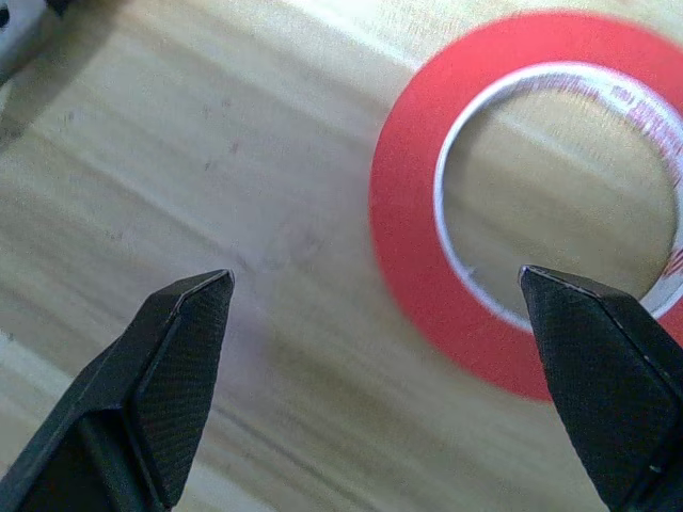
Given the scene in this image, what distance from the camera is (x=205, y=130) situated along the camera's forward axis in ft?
0.428

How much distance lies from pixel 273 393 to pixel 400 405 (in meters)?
0.037

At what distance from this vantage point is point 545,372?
9.1 centimetres

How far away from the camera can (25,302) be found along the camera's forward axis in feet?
0.416

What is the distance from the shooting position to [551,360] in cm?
8.8

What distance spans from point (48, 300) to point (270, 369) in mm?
72

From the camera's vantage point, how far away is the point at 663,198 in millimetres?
124

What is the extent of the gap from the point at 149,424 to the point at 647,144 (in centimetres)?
14.7

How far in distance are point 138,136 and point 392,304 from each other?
9.4 cm

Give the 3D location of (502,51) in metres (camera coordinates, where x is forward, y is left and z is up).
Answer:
(0.117, -0.046, 0.057)

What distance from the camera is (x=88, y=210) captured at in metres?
0.128

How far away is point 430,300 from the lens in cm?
11.4

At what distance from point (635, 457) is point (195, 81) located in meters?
0.142

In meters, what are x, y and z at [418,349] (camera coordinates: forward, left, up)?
(0.121, -0.024, -0.027)

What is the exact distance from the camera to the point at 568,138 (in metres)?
0.125

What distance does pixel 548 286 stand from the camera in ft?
0.300

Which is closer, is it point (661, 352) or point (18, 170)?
point (661, 352)

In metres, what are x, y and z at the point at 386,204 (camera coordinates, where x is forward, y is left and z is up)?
(0.116, -0.014, 0.014)

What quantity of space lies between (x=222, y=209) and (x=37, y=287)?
0.061 meters

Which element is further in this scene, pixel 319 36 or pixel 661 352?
pixel 319 36
